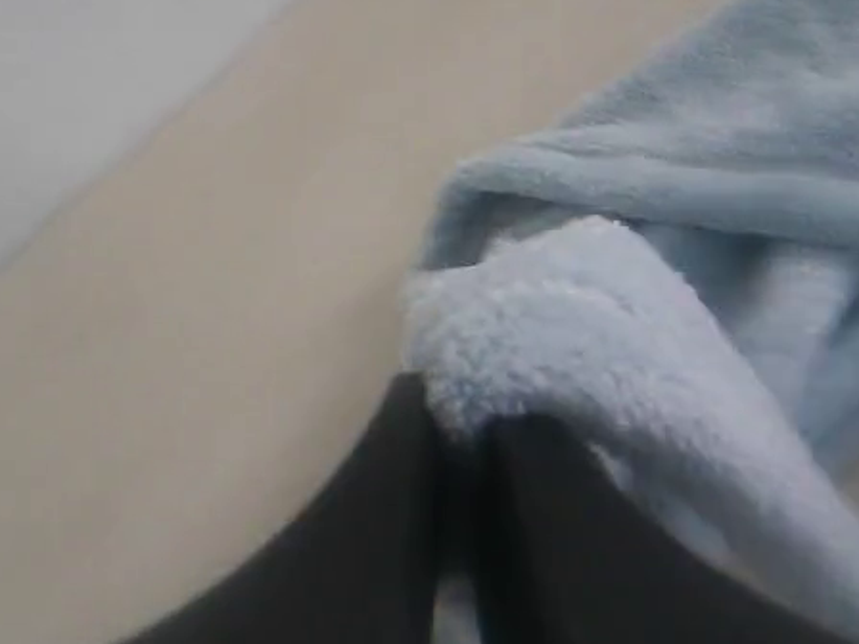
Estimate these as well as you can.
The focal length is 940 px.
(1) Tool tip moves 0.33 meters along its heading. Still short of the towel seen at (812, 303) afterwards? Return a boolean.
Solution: false
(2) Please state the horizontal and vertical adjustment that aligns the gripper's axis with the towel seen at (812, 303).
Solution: right by 0.103 meters / down by 0.045 meters
